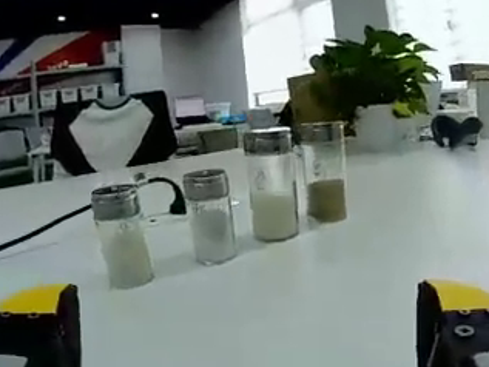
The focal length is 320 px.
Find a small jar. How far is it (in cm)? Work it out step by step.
Pixel: (204, 187)
Edges: (189, 220), (232, 213)
Size in the image = √((232 - 189)² + (220 - 213)²) = 44 px
Real size ≈ 4.1 cm
Distance = focal length × real size / size in the image = 320 × 4.1 / 44 = 29.8 cm
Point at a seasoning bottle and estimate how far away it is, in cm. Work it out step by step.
Pixel: (266, 147)
Edges: (266, 128), (278, 239)
Size in the image = √((278 - 266)² + (239 - 128)²) = 112 px
Real size ≈ 12.1 cm
Distance = focal length × real size / size in the image = 320 × 12.1 / 112 = 34.6 cm
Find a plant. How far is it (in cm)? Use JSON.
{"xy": [383, 70], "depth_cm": 81.0}
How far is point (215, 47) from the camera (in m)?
5.02
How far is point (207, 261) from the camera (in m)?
0.30
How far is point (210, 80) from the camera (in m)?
5.26
